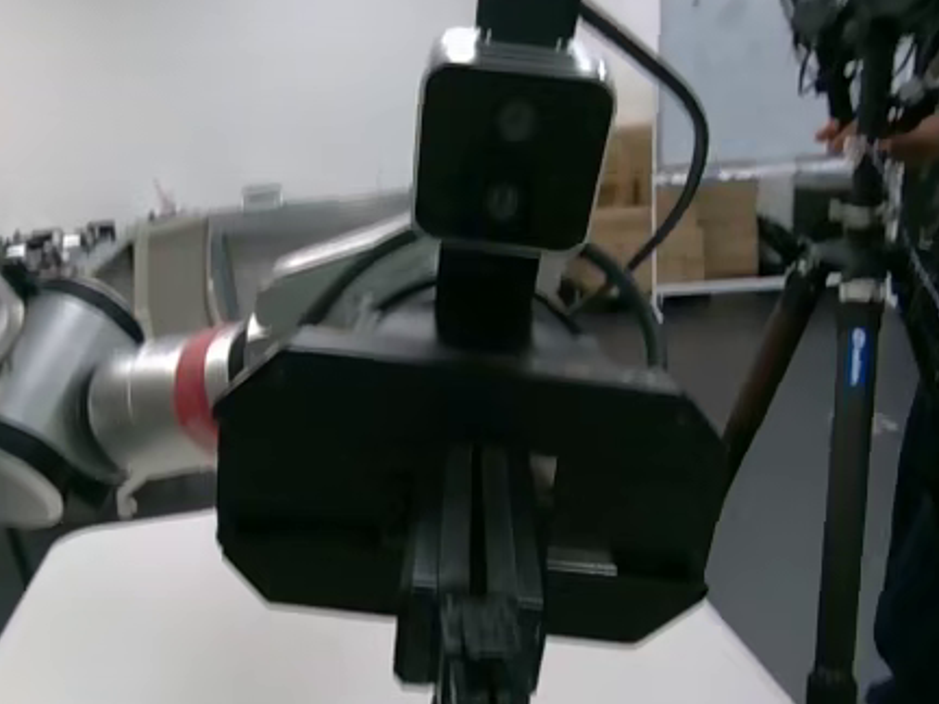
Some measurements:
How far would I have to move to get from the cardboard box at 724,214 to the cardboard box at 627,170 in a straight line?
57.7 centimeters.
